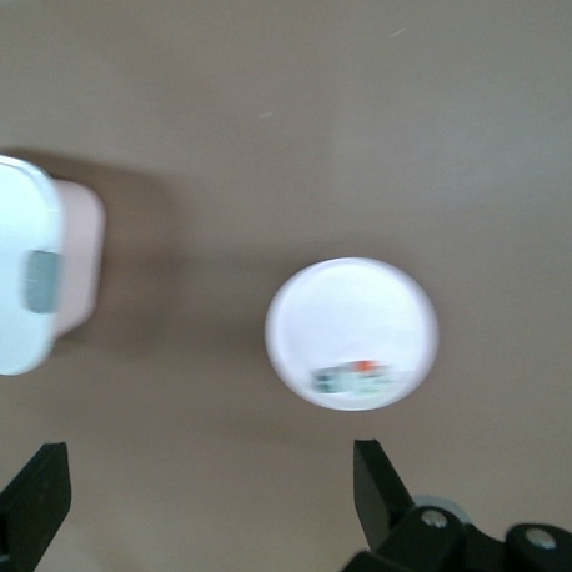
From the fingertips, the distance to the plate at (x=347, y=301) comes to 42.8 centimeters.
